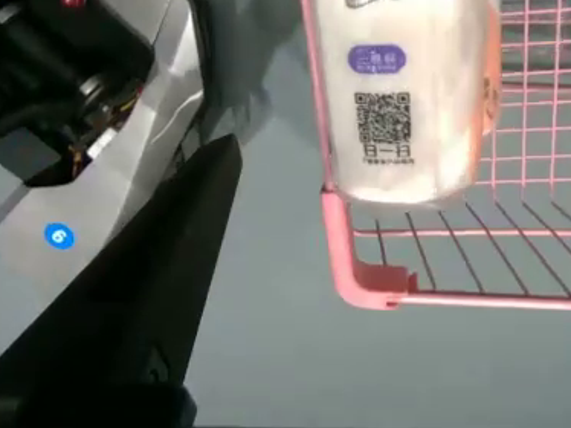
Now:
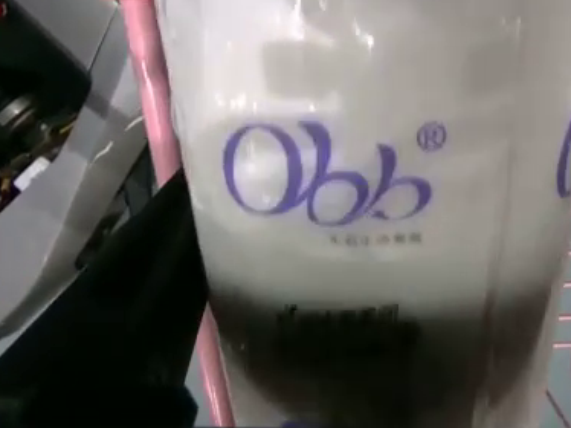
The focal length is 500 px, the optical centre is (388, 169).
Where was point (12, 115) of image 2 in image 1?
[86, 92]
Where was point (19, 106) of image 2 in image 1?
[91, 84]
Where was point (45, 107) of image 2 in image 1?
[115, 80]
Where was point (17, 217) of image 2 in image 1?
[93, 176]
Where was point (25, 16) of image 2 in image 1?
[100, 2]
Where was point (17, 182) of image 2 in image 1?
[89, 152]
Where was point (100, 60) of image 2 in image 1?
[161, 34]
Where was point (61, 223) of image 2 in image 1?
[130, 182]
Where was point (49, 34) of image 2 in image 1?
[119, 16]
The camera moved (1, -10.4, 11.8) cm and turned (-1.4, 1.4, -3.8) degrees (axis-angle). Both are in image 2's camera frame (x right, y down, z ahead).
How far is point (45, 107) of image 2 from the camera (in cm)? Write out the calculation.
In image 1: (115, 80)
Lens distortion: small
With the camera's turn undone = (115, 80) rotated by (1.4, -1.4, 3.8) degrees = (105, 47)
Shift in x = 105 − 45 = 60 px
Pixels from centre = 105 − 388 = -283 px
Depth = (focal length × move right − pixels from centre × move ahead) / shift = (500 × 1 − (-283) × 11.8) / 60 = (500 − (-3339.4)) / 60 = 3839.4 / 60 = 64.0 cm
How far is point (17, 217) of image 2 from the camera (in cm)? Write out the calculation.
In image 1: (93, 176)
Lens distortion: small
With the camera's turn undone = (93, 176) rotated by (1.4, -1.4, 3.8) degrees = (77, 144)
Shift in y = 144 − 217 = -73 px
Pixels from centre = 144 − 169 = -25 px
Depth = (focal length × move down − pixels from centre × move ahead) / shift = (500 × (-10.4) − (-25) × 11.8) / (-73) = (-5200 − (-295)) / (-73) = -4905 / (-73) = 67.2 cm
